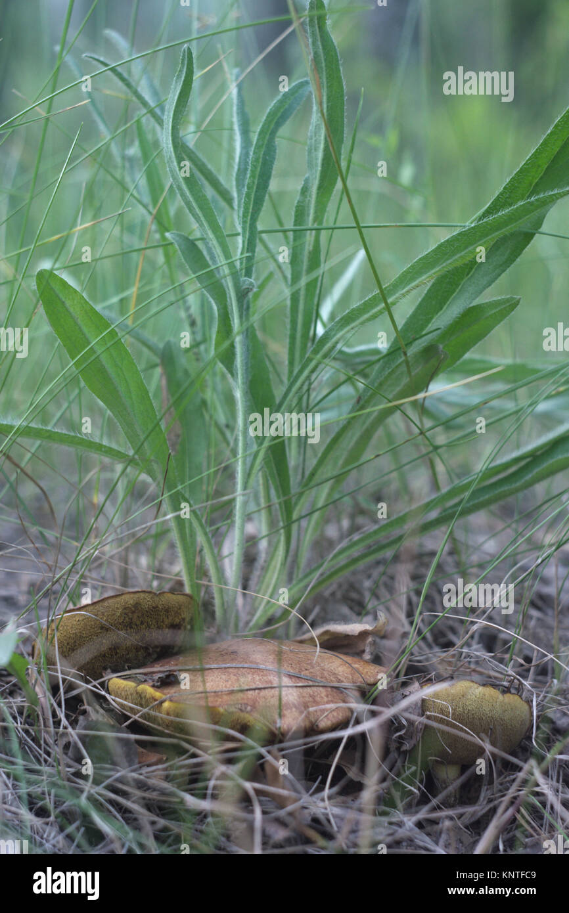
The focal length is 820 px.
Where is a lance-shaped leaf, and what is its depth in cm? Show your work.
Location: (105, 368)
Opposite edges: (43, 269), (165, 468)
Size in the image = sqrt((165 - 43)^2 + (468 - 269)^2) = 233 px
Physical size: about 8.0 cm
Distance = focal length * physical size / size in the image = 820 * 8.0 / 233 = 28.2 cm
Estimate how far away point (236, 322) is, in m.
0.286
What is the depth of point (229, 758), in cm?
24.1
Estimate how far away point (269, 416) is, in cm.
30.1
